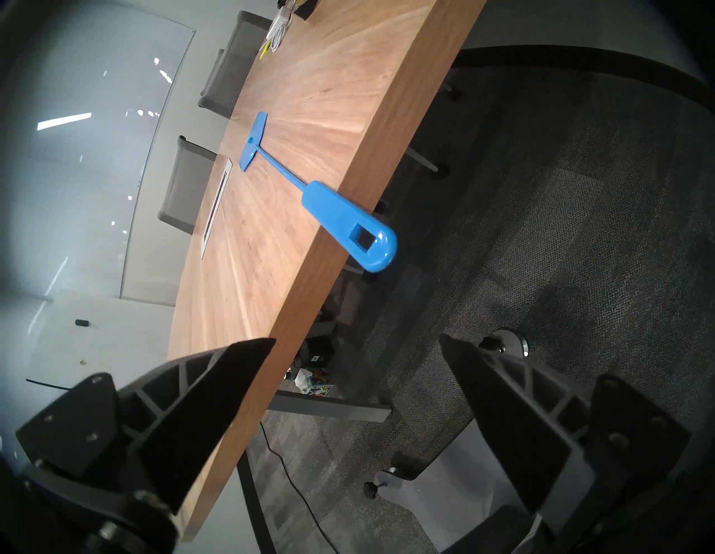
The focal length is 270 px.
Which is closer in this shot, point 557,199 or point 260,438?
point 557,199

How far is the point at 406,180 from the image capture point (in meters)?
1.205

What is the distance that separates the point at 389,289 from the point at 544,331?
1.997 feet

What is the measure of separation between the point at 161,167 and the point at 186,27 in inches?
51.28

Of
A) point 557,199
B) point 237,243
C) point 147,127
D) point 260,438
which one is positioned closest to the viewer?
point 237,243

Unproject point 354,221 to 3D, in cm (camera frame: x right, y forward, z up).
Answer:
(0.0, 13.7, 2.5)

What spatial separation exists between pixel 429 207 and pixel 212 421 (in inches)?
42.94

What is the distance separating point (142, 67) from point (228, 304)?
290.7 cm

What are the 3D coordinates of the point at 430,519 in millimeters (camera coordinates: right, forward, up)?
(229, 694, -755)

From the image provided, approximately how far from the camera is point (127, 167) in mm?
2184

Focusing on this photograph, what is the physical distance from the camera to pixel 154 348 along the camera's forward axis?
2.264 m

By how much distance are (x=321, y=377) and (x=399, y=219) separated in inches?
33.95

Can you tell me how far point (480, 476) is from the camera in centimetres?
62.7

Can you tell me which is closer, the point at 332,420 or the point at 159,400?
the point at 159,400

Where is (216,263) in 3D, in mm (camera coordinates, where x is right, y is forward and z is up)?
(-247, 474, 12)

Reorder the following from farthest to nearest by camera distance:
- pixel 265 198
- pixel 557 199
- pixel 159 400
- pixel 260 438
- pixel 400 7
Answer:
1. pixel 260 438
2. pixel 557 199
3. pixel 265 198
4. pixel 400 7
5. pixel 159 400

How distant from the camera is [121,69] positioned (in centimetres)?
178.5

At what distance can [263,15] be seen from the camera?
6.843ft

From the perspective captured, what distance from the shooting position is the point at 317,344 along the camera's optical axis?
1.374 m

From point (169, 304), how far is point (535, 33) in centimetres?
369.6

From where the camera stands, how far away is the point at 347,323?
134.5cm

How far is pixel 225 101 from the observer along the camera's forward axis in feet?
3.420

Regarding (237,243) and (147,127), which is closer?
(237,243)
